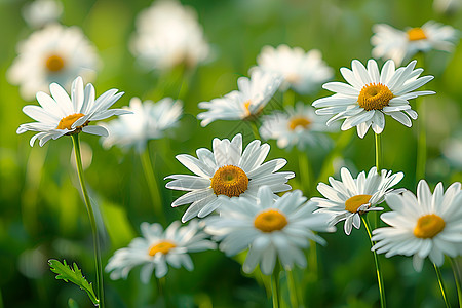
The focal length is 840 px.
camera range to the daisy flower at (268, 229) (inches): 12.3
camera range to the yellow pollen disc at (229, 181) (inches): 13.9
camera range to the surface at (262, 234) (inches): 12.2
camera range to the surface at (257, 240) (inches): 12.0
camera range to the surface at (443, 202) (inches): 12.7
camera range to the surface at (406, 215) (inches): 12.7
